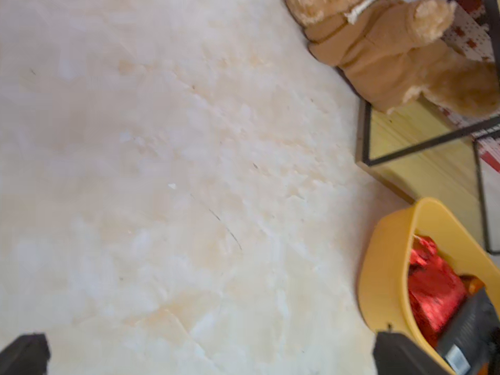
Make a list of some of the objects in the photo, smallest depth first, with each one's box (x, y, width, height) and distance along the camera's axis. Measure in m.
red snack package: [408, 236, 59, 110]; 0.355 m
wooden shelf: [361, 98, 124, 147]; 0.560 m

